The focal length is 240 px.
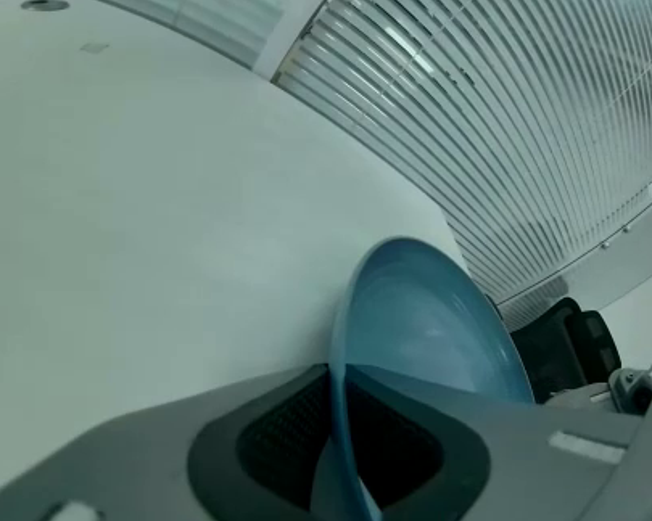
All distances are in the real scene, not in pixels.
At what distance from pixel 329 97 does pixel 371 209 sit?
0.23m

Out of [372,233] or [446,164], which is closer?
[372,233]

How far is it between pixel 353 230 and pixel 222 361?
0.15 metres

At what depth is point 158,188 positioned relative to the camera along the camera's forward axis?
11.8 cm

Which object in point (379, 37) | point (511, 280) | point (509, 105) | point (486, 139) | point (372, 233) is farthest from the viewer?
point (511, 280)

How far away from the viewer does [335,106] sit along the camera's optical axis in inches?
13.97

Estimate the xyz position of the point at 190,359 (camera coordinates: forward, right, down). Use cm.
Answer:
(9.0, -5.6, 4.1)

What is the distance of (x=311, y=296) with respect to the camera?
0.15m

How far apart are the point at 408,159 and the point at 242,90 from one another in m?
0.31

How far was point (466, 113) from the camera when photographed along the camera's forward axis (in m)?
0.34

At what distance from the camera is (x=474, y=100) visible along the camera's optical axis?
32.6 cm

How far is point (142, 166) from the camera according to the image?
0.384 feet

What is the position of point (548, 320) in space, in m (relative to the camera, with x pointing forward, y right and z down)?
(0.823, 0.966, 0.274)

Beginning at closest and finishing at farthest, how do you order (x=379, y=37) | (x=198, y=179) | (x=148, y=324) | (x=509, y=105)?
(x=148, y=324) → (x=198, y=179) → (x=379, y=37) → (x=509, y=105)

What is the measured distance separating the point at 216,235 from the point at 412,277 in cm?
14.9

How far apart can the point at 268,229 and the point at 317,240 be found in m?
0.04

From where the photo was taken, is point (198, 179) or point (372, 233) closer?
point (198, 179)

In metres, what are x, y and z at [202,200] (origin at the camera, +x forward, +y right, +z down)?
(0.133, -0.074, -0.035)

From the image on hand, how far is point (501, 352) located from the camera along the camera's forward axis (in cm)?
20.0

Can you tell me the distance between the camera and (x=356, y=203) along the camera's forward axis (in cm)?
24.4

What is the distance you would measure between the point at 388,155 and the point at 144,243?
0.42 metres

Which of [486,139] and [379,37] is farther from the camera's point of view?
[486,139]

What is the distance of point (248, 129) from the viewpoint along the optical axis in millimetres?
200
